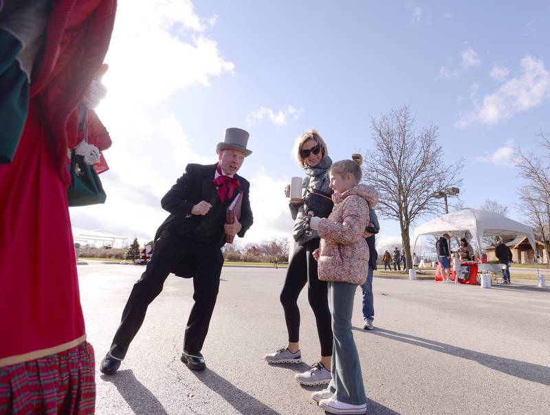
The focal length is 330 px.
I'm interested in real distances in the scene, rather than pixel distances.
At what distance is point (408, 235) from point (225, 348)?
2244 centimetres

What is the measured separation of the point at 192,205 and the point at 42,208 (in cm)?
184

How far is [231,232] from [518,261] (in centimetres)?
7690

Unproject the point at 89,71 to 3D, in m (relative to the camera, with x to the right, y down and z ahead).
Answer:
(-0.71, -0.52, 1.28)

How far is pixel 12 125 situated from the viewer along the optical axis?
0.96 m

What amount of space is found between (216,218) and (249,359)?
1379 mm

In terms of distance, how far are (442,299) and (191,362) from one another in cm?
739

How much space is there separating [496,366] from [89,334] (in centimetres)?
436

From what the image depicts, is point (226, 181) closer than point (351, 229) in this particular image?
No

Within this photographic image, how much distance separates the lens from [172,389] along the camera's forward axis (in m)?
2.42

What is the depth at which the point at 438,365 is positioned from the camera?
3.18 metres

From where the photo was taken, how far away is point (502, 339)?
431 centimetres

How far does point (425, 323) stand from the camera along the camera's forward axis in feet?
17.3

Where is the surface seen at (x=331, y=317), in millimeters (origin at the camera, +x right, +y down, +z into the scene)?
(455, 896, 2713)

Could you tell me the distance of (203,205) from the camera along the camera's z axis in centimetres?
283

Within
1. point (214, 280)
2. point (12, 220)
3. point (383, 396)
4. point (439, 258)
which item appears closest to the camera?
point (12, 220)

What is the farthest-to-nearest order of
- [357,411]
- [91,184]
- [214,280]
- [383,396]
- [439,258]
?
[439,258], [214,280], [383,396], [357,411], [91,184]

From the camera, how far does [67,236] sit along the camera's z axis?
1.19 meters

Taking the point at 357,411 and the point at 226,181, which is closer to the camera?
the point at 357,411

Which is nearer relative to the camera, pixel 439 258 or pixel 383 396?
pixel 383 396

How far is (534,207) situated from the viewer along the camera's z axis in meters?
29.8

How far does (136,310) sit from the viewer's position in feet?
8.93

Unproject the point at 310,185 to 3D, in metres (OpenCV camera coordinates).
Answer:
(0.32, -0.20, 3.05)
